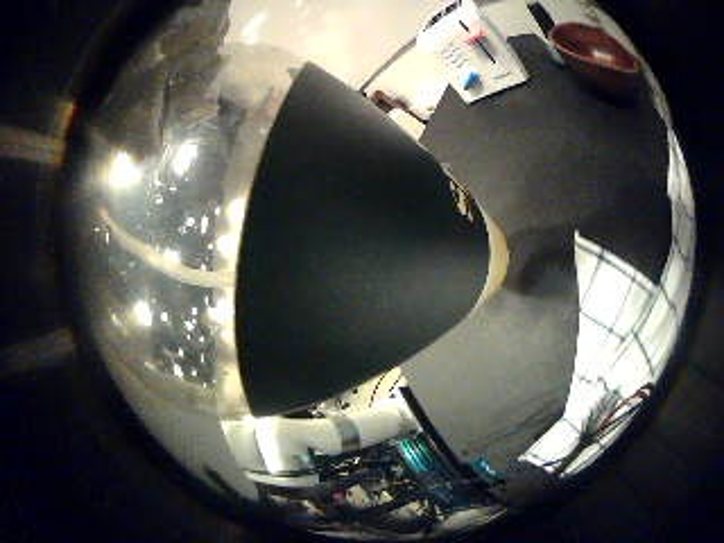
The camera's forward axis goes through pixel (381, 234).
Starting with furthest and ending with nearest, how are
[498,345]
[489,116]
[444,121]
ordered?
[444,121] > [489,116] > [498,345]

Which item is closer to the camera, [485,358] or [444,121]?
[485,358]

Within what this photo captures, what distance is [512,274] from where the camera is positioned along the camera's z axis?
180 millimetres

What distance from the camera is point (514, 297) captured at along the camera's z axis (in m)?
0.168

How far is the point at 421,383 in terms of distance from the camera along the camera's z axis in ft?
0.721

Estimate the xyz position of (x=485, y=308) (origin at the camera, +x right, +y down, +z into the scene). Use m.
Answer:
(0.134, 0.107, 0.195)

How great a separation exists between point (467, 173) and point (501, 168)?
0.217ft

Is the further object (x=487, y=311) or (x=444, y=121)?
(x=444, y=121)

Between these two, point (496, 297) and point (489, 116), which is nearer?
point (496, 297)

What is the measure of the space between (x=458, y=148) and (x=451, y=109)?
0.151m

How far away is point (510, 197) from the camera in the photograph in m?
0.209

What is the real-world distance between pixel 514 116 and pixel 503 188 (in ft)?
0.500

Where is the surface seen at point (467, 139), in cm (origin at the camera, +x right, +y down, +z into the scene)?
(16.9, -18.7, 30.4)

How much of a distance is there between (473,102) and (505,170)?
22.0 centimetres

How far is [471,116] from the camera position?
12.04 inches

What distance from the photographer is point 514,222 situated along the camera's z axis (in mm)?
196

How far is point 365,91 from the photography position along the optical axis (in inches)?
38.27

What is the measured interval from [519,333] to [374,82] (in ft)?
4.206

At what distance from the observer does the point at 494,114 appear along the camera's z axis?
0.257 meters

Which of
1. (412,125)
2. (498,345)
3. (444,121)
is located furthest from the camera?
(412,125)

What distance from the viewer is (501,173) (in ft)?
0.751

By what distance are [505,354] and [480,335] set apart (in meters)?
0.043

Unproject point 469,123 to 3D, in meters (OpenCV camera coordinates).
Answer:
(0.183, -0.231, 0.307)
